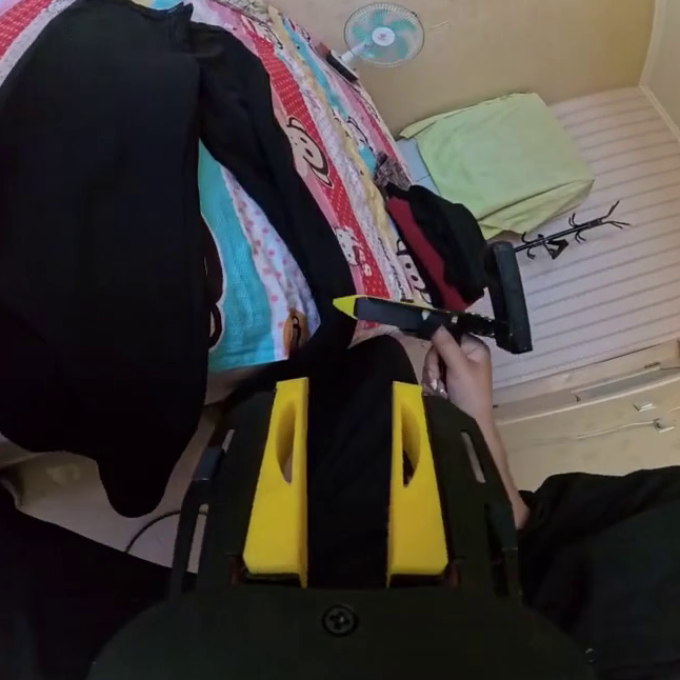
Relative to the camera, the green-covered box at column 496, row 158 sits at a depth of 1.7 m.
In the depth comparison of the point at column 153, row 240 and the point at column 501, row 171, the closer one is the point at column 153, row 240.
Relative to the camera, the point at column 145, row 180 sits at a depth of 0.2 m.
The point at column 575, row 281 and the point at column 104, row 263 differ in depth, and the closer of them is the point at column 104, row 263.
